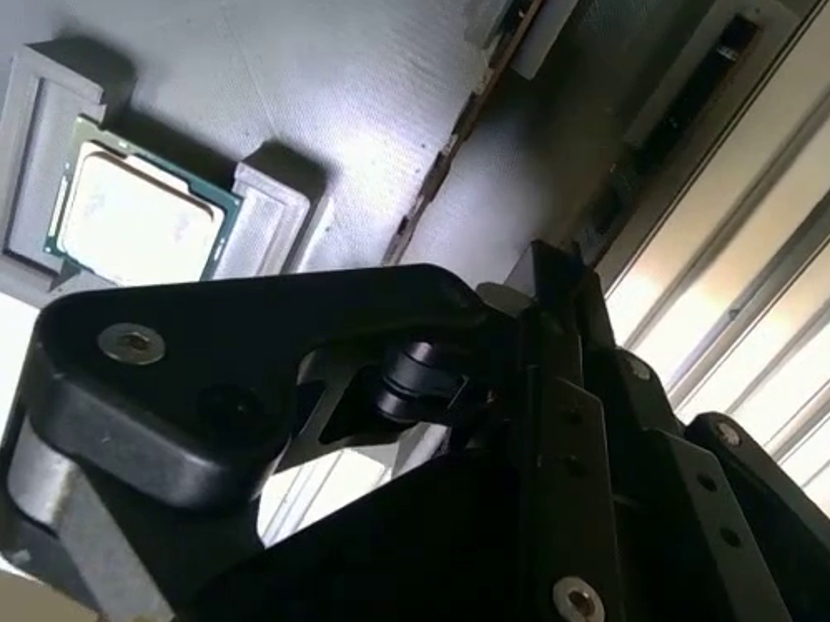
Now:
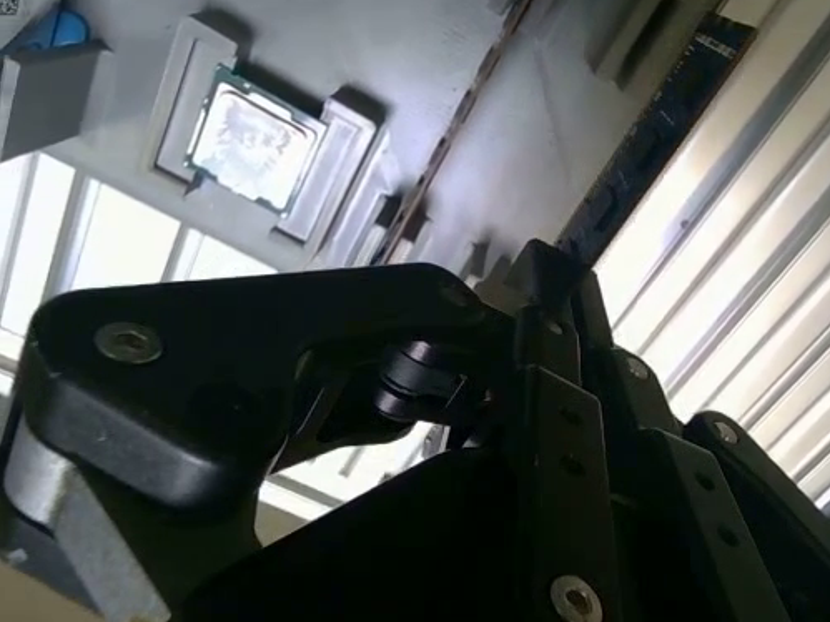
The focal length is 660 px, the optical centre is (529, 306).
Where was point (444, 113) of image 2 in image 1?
[410, 179]
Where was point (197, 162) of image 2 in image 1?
[63, 247]
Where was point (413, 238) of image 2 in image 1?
hidden
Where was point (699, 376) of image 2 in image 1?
hidden
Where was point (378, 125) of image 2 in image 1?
[315, 198]
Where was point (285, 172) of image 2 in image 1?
[186, 261]
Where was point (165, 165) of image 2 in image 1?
[21, 250]
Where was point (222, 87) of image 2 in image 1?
[86, 147]
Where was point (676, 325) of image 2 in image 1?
hidden
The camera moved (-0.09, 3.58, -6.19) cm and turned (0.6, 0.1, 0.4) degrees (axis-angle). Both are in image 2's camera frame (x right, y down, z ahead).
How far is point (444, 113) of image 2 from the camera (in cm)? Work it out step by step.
Same point in image 1: (410, 179)
Lens distortion: small
With the camera's turn undone = (410, 179) rotated by (-0.6, -0.1, -0.4) degrees = (408, 187)
Disparity in y = 187 − 113 = 74 px
Pixels from centre = 187 − 306 = -119 px
Depth = (focal length × move down − pixels from centre × move ahead) ÷ disparity = (660 × 3.58 − (-119) × (-6.19)) ÷ 74 = (2362.8 − 736.61) ÷ 74 = 1626.19 ÷ 74 = 22.0 cm
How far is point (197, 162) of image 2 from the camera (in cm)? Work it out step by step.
Same point in image 1: (63, 247)
Lens distortion: small
With the camera's turn undone = (63, 247) rotated by (-0.6, -0.1, -0.4) degrees = (61, 257)
Disparity in x = 61 − 197 = -136 px
Pixels from centre = 61 − 529 = -468 px
Depth = (focal length × move right − pixels from centre × move ahead) ÷ disparity = (660 × (-0.09) − (-468) × (-6.19)) ÷ (-136) = (-59.4 − 2896.92) ÷ (-136) = -2956.32 ÷ (-136) = 21.7 cm
